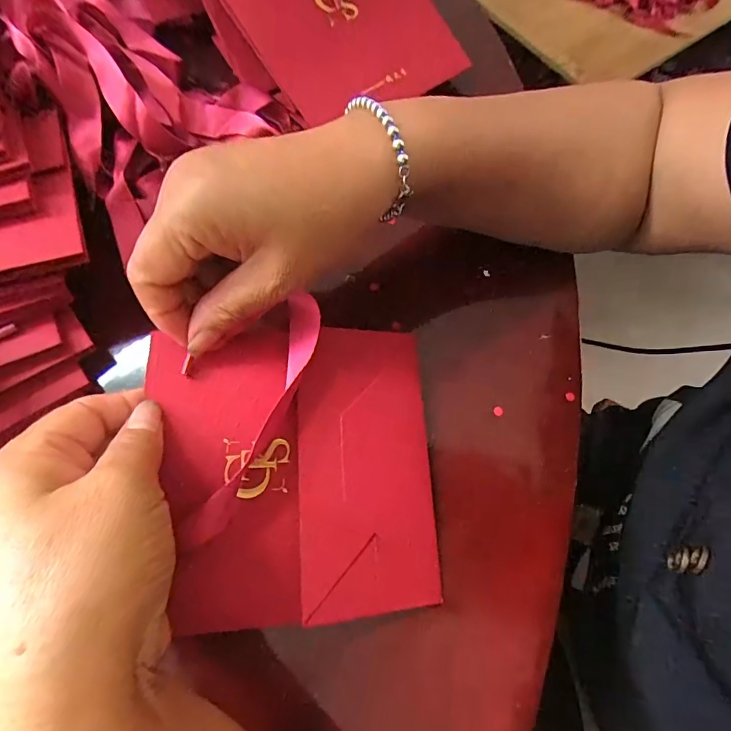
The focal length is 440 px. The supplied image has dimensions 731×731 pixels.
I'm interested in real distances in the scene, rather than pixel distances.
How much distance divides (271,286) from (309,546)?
118mm

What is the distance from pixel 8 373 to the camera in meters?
0.224

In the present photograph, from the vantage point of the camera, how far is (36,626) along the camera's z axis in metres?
0.112

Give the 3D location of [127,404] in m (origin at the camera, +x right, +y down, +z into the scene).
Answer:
(-0.107, 0.018, 0.196)

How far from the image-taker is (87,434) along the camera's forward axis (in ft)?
0.571

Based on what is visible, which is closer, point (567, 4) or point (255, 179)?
point (255, 179)

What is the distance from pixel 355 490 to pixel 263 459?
0.155 feet

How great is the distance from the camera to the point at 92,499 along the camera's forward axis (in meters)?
0.134

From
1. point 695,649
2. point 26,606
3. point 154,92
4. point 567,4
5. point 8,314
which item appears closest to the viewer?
point 26,606

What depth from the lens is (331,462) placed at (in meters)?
0.212

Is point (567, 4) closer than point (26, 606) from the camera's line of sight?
No

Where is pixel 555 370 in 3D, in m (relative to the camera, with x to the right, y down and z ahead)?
(0.113, 0.003, 0.259)

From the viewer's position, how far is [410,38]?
0.373 m

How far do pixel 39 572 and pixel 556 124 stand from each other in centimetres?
28.6

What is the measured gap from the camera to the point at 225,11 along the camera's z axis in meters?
0.311

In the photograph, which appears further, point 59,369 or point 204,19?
point 204,19

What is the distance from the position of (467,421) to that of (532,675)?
12.8 centimetres

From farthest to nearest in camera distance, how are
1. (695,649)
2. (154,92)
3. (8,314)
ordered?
(154,92) > (8,314) > (695,649)

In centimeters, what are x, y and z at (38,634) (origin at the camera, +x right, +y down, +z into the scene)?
(-8.4, 6.9, 11.2)

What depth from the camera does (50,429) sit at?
0.162 meters

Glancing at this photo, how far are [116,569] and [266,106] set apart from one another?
313 mm

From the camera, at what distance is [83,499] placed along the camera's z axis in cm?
13.3
